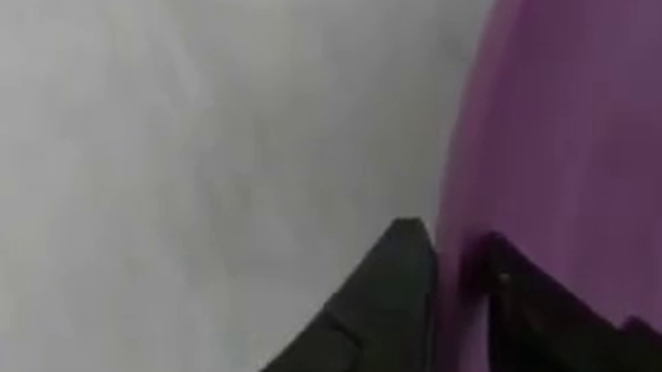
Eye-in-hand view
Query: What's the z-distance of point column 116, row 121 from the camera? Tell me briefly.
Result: The camera sees point column 116, row 121 at a depth of 14.3 centimetres.
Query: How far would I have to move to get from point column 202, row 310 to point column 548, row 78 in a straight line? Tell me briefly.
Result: Point column 202, row 310 and point column 548, row 78 are 7.8 centimetres apart.
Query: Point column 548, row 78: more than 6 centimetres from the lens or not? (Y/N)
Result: Y
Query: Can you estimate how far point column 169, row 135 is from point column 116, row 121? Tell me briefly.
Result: The 3D distance between point column 116, row 121 and point column 169, row 135 comes to 1.1 centimetres.
